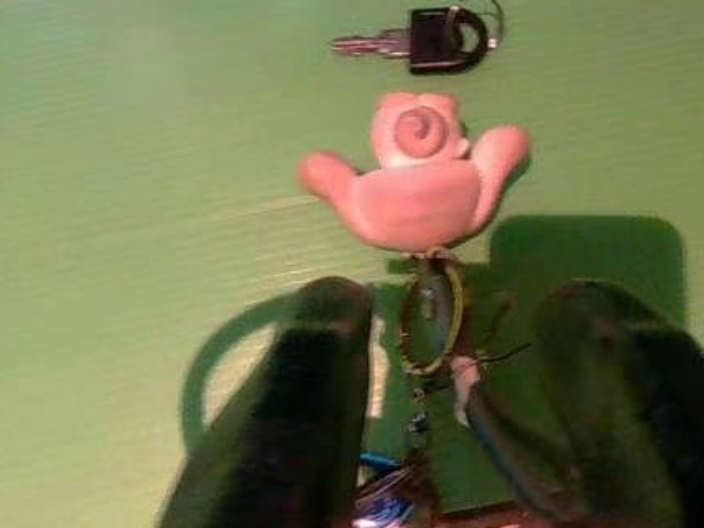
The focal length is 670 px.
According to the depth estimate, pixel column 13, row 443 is 158 mm from the camera.
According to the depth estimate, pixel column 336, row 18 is 175 mm from the camera.
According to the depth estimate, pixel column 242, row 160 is 166 mm from the camera.
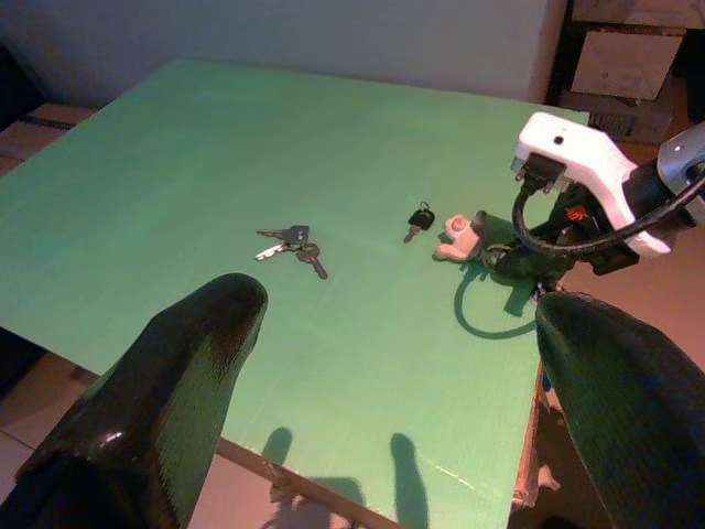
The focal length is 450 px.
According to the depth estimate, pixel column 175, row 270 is 391 mm from the camera.
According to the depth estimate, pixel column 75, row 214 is 452 mm from the camera.
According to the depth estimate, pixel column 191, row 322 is 74 mm from the camera.
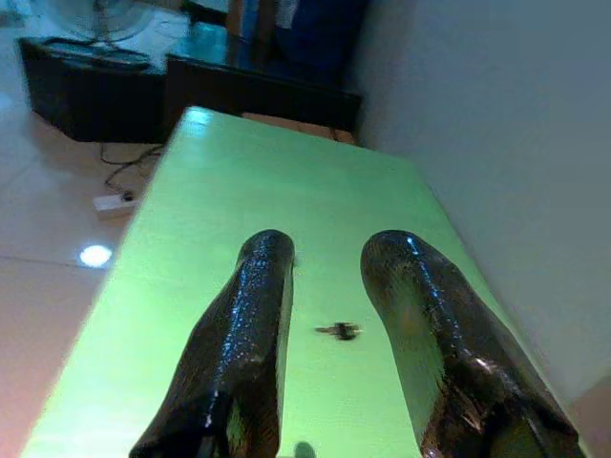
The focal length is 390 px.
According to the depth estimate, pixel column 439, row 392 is 64 mm from the camera.
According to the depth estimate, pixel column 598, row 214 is 382 mm from the camera.
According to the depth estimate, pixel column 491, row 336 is 62 mm from the camera.
